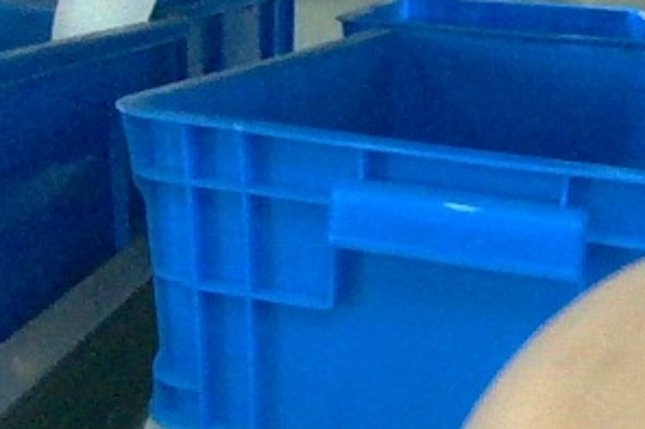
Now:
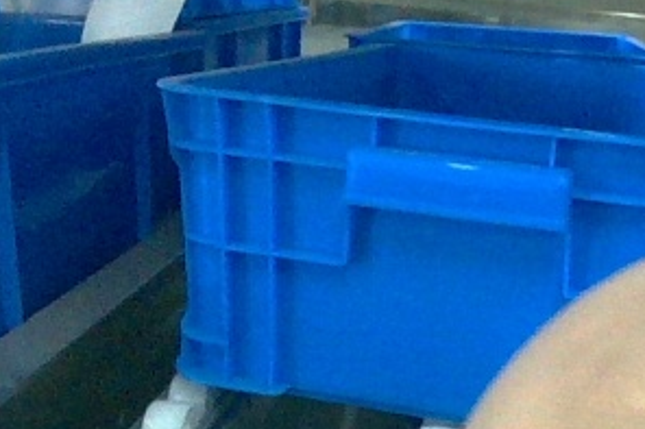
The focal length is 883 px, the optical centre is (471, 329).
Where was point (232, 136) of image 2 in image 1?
[201, 166]
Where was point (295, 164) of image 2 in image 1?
[273, 198]
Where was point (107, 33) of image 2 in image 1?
[77, 26]
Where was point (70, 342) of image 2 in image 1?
[32, 385]
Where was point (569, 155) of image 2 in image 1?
[584, 194]
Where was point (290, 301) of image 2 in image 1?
[271, 344]
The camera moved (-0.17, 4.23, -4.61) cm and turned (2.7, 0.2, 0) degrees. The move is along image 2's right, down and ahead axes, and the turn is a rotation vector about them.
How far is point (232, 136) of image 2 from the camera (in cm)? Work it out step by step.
In image 1: (201, 166)
Lens distortion: small
Corrected for the turn = (201, 166) rotated by (-2.7, -0.2, 0) degrees = (200, 209)
Disparity in y = 209 - 136 = 73 px
Pixels from centre = 209 - 329 = -120 px
Depth = (focal length * move down - pixels from centre * move ahead) / disparity = (883 * 4.23 - (-120) * (-4.61)) / 73 = (3735.09 - 553.2) / 73 = 3181.89 / 73 = 43.6 cm
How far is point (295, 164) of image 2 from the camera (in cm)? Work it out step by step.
In image 1: (273, 198)
Lens distortion: small
Corrected for the turn = (273, 198) rotated by (-2.7, -0.2, 0) degrees = (271, 240)
Disparity in y = 240 - 164 = 76 px
Pixels from centre = 240 - 329 = -89 px
Depth = (focal length * move down - pixels from centre * move ahead) / disparity = (883 * 4.23 - (-89) * (-4.61)) / 76 = (3735.09 - 410.29) / 76 = 3324.8 / 76 = 43.7 cm
